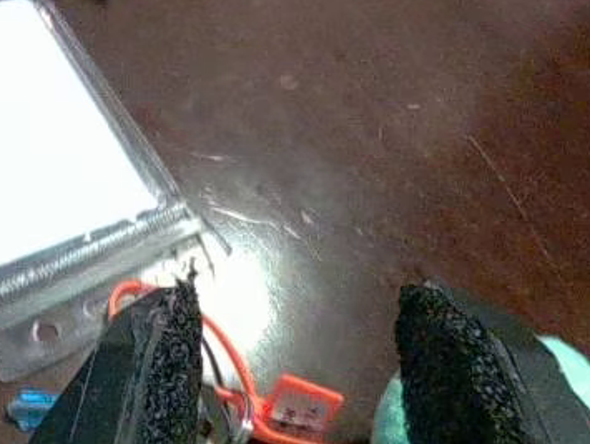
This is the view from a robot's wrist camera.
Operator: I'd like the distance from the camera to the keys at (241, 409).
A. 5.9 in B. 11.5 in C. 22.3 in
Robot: A. 5.9 in
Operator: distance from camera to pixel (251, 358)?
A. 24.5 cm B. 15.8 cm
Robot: B. 15.8 cm
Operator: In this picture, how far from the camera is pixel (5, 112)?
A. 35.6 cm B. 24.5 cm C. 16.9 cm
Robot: C. 16.9 cm
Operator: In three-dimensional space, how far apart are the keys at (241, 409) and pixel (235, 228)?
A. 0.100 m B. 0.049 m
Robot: B. 0.049 m
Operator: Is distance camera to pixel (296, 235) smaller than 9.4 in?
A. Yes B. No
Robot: A. Yes
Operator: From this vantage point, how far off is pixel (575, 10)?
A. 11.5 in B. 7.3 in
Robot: A. 11.5 in
